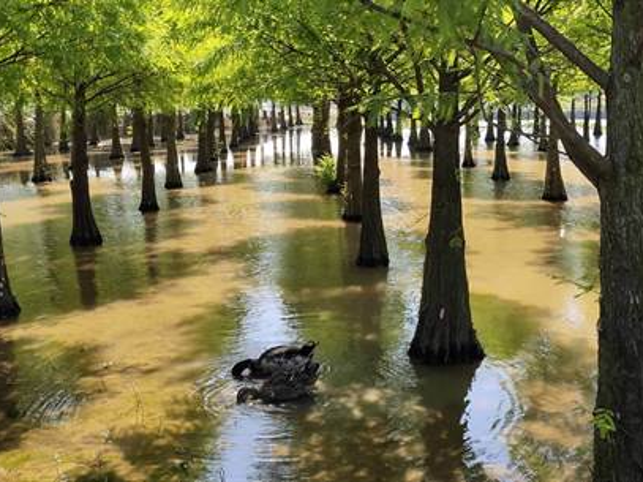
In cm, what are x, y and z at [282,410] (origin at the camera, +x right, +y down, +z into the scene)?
(-49, 211, 973)

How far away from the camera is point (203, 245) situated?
20.7 meters

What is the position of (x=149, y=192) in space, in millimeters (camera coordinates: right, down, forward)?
(-5888, -1675, 26716)

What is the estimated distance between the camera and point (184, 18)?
14171 millimetres

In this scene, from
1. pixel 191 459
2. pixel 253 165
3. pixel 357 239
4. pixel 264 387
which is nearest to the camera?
pixel 191 459

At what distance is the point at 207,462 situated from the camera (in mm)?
8350

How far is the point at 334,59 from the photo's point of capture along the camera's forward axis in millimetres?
12577

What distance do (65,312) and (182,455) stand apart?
7061mm

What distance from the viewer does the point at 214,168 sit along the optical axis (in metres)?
41.6

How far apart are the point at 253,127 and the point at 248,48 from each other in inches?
2450

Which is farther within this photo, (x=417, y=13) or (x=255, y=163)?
(x=255, y=163)

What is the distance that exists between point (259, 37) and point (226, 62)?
199 centimetres

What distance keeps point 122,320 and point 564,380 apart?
305 inches

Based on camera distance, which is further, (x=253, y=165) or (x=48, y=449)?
(x=253, y=165)

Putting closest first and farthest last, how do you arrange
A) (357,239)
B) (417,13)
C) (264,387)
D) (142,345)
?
(417,13)
(264,387)
(142,345)
(357,239)

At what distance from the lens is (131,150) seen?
2174 inches

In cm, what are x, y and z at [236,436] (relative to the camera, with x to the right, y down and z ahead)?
(-98, 225, 896)

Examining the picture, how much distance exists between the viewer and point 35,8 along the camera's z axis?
11.4 meters

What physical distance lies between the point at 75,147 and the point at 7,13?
10.5 meters

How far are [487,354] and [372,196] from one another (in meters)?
6.44

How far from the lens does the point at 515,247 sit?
19278 mm

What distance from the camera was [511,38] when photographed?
14.1 ft

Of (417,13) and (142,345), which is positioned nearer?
(417,13)
